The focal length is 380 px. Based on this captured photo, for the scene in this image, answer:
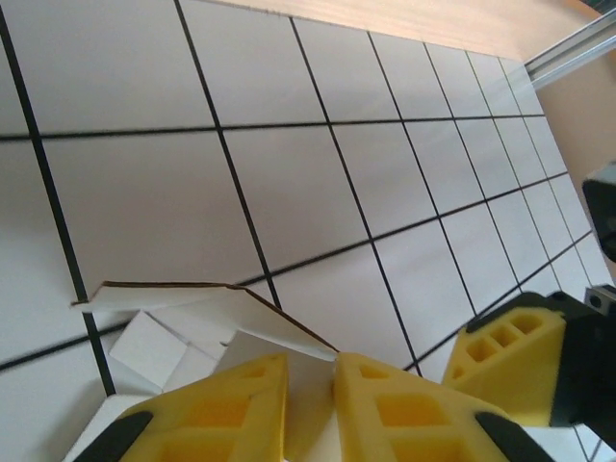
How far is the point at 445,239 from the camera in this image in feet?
1.179

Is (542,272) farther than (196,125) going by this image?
Yes

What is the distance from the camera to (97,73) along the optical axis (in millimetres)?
209

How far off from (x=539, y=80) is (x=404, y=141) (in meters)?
0.432

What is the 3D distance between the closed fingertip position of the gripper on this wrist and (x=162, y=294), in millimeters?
123

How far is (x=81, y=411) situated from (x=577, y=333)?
8.48 inches

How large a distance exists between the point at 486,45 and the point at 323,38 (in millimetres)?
303

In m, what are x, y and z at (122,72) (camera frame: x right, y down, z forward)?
(-0.106, -0.093, 0.218)

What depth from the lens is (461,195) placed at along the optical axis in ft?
1.305

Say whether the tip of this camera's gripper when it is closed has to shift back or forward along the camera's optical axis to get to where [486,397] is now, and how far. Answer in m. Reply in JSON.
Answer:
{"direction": "forward", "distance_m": 0.063}

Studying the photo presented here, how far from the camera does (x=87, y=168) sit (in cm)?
19.3

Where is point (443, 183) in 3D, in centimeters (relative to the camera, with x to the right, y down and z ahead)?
(13.8, -5.0, 38.3)

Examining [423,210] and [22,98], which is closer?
[22,98]

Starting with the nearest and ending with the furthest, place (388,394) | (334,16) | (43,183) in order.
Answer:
(388,394), (43,183), (334,16)

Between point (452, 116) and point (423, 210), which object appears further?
point (452, 116)

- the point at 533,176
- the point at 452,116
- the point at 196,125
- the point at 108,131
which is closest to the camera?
the point at 108,131

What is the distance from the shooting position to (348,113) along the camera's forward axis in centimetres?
32.7

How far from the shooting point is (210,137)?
0.789ft

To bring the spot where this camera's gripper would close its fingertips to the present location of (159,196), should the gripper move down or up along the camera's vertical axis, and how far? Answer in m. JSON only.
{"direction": "up", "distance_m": 0.054}

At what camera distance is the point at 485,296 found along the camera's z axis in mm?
373

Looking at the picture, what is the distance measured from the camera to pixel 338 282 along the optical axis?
27.0 centimetres

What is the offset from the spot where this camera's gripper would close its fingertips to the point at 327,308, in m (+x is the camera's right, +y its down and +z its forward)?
(0.013, 0.017, 0.165)

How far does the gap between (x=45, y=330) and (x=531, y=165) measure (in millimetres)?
580

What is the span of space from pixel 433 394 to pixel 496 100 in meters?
0.548

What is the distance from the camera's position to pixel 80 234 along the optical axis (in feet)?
0.603

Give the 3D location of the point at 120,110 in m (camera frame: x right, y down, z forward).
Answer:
(-0.104, -0.069, 0.211)

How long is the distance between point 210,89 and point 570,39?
612mm
